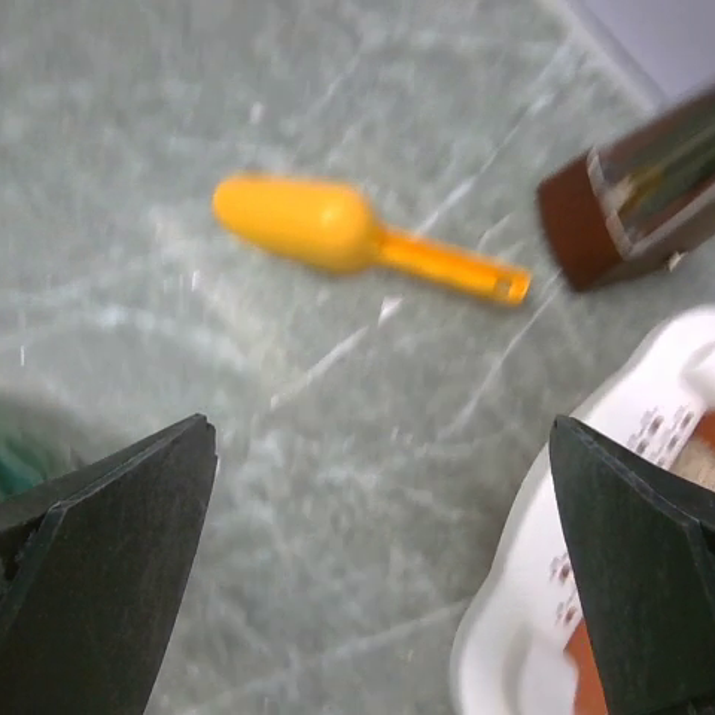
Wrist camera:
Q1. If the brown metronome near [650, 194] is the target, is a rightward correction in the camera view the wrong move?
A1. No

Q2. Suppose the brown metronome was the goal and the gripper had been traveling to the left as the camera sees it. Has it stopped short or overshot?
A2. Overshot

